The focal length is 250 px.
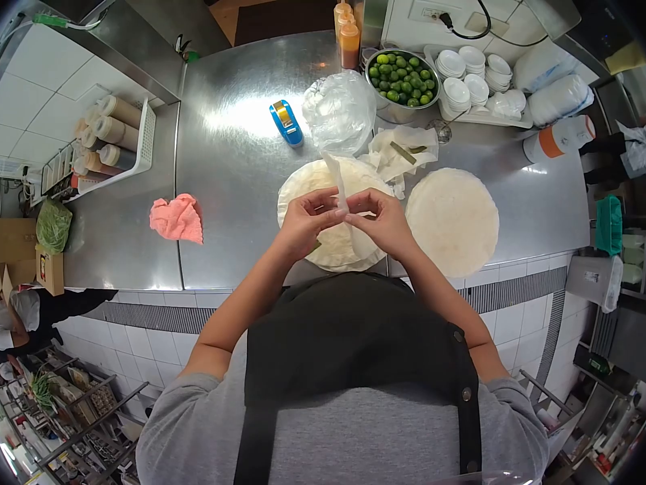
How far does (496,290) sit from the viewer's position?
167.6cm

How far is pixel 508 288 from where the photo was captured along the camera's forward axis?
1722 mm

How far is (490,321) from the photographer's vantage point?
58.37 inches

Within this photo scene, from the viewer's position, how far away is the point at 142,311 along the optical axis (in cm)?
159.1

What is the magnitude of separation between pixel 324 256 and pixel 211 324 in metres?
0.297

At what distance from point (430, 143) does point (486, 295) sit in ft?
5.430

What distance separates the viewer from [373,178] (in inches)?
22.18

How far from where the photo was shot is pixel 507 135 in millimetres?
542

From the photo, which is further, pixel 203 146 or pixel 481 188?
pixel 203 146

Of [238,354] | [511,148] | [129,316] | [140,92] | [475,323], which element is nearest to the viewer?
[238,354]

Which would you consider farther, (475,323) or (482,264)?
(482,264)

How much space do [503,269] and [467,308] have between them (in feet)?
4.768

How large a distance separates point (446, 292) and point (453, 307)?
1.03 inches

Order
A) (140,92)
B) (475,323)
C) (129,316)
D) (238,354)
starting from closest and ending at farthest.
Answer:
(238,354), (475,323), (140,92), (129,316)

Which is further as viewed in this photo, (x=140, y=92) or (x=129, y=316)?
(x=129, y=316)

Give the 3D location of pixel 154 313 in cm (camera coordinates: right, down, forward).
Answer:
(-132.5, 56.4, 157.9)

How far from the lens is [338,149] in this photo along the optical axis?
1.862 feet

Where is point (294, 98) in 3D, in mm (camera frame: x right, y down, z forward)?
(-72, -382, 579)

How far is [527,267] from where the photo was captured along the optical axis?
140.8 centimetres

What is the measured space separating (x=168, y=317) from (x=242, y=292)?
64.52 inches

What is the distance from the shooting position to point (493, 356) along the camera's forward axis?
11.49 inches

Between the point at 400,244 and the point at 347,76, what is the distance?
16.80 inches

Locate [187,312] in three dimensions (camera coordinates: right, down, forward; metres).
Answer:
(-0.974, 0.505, 1.559)
